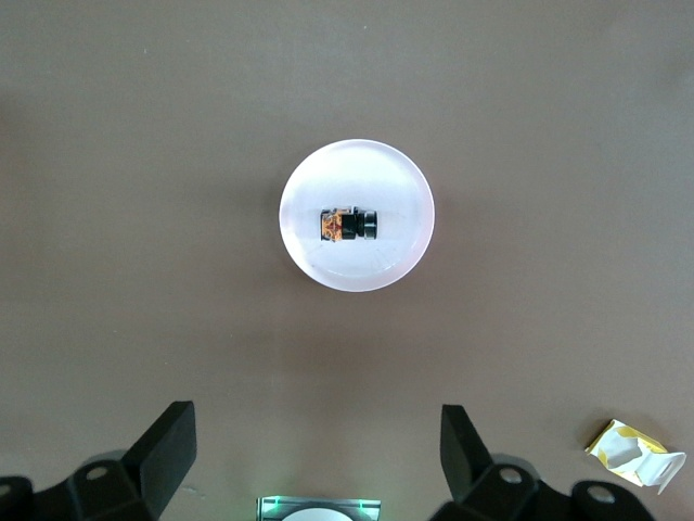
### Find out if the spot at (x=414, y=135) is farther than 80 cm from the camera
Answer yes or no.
No

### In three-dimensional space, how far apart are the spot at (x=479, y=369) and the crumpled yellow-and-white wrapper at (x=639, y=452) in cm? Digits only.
28.3

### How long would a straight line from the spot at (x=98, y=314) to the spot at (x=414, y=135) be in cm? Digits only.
46.6

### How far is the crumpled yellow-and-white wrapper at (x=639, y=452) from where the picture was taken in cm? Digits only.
62.2

